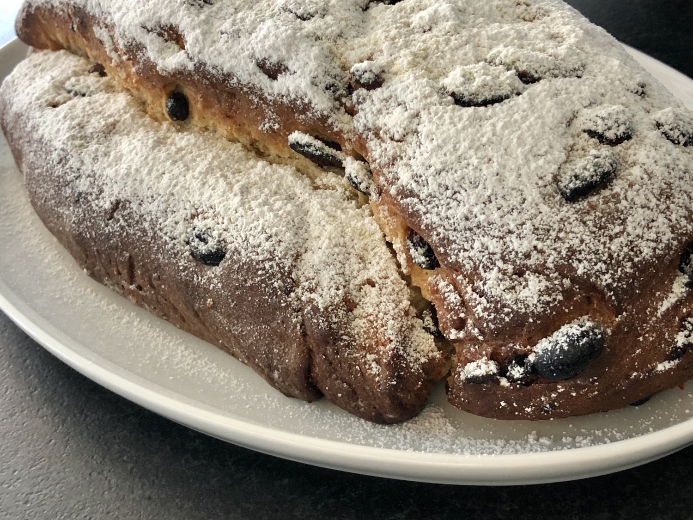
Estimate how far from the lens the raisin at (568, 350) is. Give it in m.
around 0.173m
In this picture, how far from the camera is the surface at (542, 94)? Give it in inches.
around 7.7in
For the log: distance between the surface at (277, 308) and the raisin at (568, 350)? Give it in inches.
around 2.6in
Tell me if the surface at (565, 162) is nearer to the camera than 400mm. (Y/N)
Y
